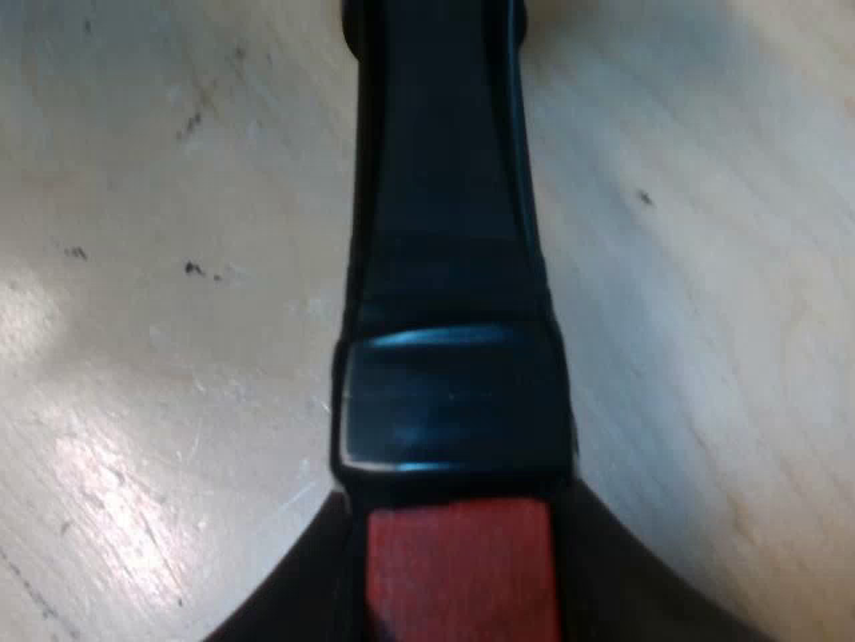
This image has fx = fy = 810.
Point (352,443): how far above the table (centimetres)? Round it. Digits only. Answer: 9
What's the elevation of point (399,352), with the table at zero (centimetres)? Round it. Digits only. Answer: 9
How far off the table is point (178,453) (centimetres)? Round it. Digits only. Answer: 0
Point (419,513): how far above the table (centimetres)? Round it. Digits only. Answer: 9
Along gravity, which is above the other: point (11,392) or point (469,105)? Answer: point (469,105)
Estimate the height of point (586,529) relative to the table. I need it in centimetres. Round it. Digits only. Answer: 8
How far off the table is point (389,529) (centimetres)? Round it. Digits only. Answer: 9
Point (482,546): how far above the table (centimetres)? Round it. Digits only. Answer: 9
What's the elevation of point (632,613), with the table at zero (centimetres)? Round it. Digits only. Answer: 9
